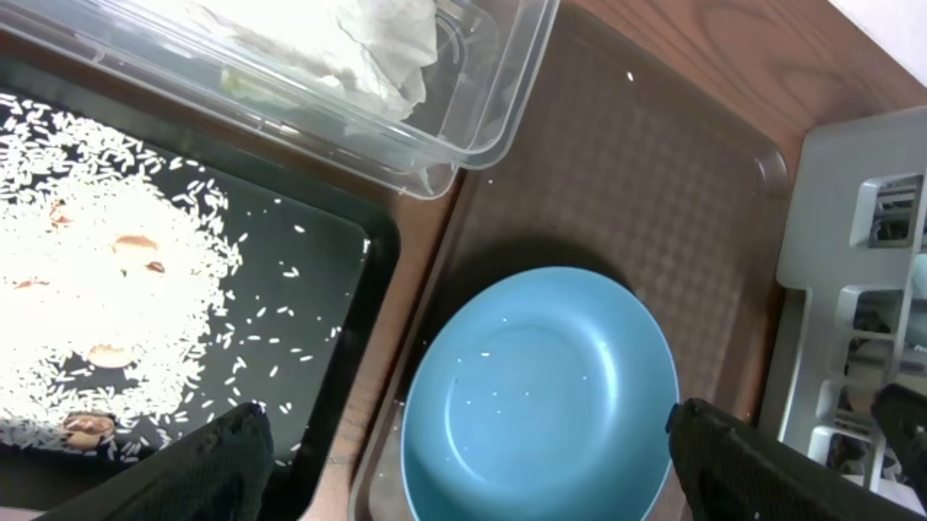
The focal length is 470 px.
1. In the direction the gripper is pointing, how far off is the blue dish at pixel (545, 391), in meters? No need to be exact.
0.19 meters or so.
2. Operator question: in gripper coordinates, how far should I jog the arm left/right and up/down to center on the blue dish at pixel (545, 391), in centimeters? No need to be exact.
The gripper should go 6 centimeters right and 16 centimeters down.
